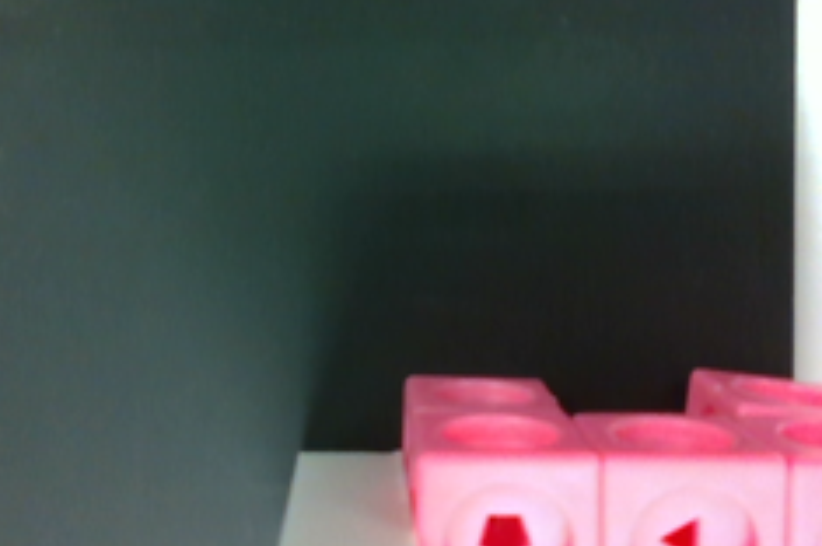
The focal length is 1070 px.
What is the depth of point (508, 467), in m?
0.114
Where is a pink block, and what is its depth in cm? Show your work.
Location: (694, 495)
Endpoints: (603, 521), (781, 521)
Size in pixels = 781 − 603 = 178 px
Actual size ≈ 1.9 cm
Depth = focal length × actual size ÷ size in pixels = 1070 × 1.9 ÷ 178 = 11.4 cm
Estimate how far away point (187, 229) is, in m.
0.151
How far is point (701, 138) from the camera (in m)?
0.152
